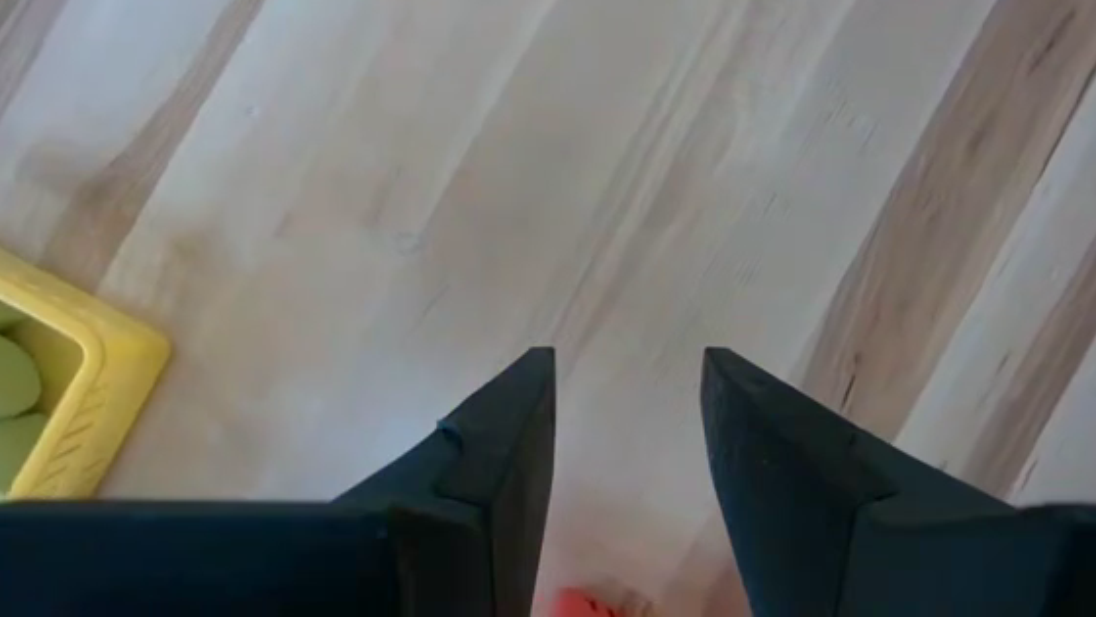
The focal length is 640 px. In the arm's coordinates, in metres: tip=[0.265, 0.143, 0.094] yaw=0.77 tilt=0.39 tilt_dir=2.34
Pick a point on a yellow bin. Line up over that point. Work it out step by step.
Yellow bin: at (98, 353)
Going straight down, the gripper lands at: (611, 339)
Gap right in the picture ≈ -0.134 m
Gap up in the picture ≈ 0.001 m
Picture right, in the arm's axes = (cos(yaw), sin(yaw)) = (cos(0.77), sin(0.77)) = (0.718, 0.696)
Picture up, in the arm's axes = (-sin(yaw), cos(yaw)) = (-0.696, 0.718)
Move = gap right × picture right + gap up × picture up = -0.134 × (0.718, 0.696) + 0.001 × (-0.696, 0.718) = (-0.097, -0.093) m
Target = tip + move = (0.265, 0.143) + (-0.097, -0.093) = (0.168, 0.050) m
Length of the move = √((-0.097)² + (-0.093)²) = 0.134 m
Lined up before moving (within 0.02 m)? 0.134 ≥ 0.02, so no
